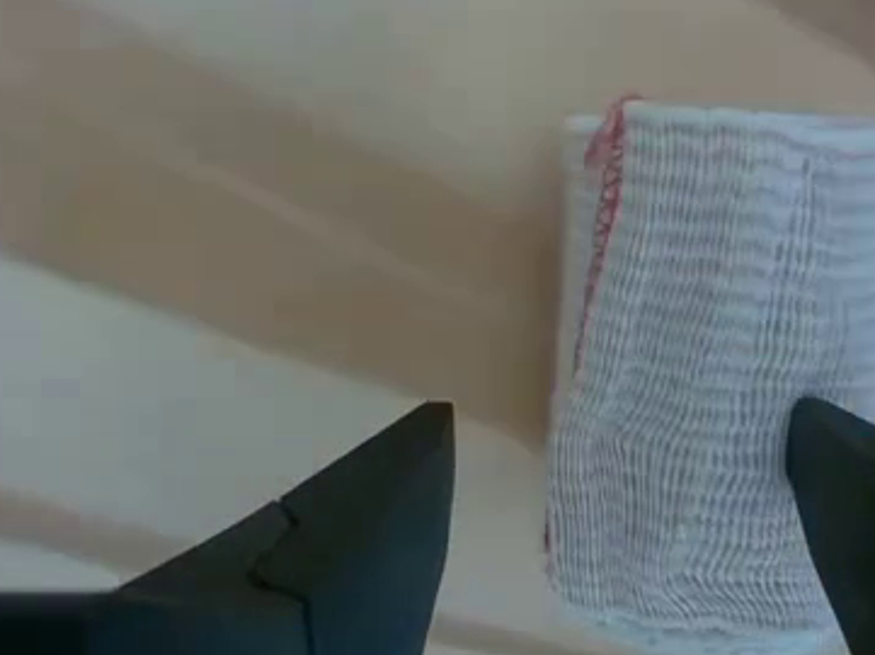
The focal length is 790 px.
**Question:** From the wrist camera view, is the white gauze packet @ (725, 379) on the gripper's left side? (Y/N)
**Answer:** N

